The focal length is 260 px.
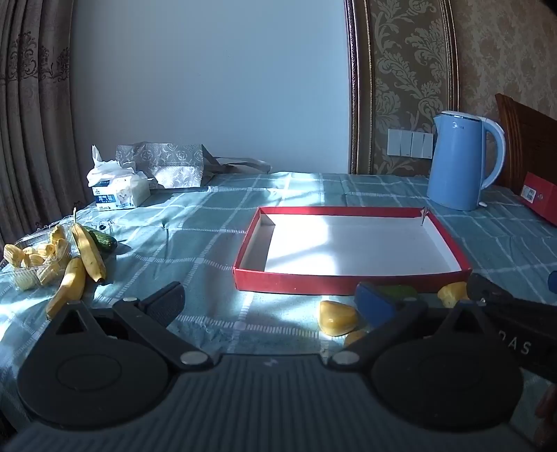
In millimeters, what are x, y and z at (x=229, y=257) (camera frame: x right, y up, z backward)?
(-60, -54, -379)

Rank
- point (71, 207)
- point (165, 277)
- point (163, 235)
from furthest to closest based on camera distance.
1. point (71, 207)
2. point (163, 235)
3. point (165, 277)

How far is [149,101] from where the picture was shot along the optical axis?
88.2cm

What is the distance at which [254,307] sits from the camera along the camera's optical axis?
286mm

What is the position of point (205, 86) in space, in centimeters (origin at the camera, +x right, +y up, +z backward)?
(-23.3, 48.9, -83.5)

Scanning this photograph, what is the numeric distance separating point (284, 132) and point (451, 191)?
0.563m

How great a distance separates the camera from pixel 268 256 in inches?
14.79

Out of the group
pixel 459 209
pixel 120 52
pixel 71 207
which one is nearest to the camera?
pixel 459 209

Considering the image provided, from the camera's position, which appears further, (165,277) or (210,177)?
(210,177)

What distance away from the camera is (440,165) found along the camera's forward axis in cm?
52.3

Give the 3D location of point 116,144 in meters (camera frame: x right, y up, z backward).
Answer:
(-0.689, 0.341, -0.980)

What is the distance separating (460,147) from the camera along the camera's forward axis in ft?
1.522

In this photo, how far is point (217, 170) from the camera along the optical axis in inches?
29.99

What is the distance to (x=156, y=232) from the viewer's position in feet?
1.502

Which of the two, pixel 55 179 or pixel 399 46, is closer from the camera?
pixel 399 46

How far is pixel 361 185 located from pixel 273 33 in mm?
592

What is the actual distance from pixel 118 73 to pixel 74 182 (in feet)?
1.860

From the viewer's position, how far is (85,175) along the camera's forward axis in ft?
3.473

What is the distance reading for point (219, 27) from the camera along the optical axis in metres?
0.731

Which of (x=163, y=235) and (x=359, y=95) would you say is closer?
(x=163, y=235)

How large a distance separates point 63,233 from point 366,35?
0.933 m

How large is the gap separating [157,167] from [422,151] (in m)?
0.834

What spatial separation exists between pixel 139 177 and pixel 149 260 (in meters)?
0.324
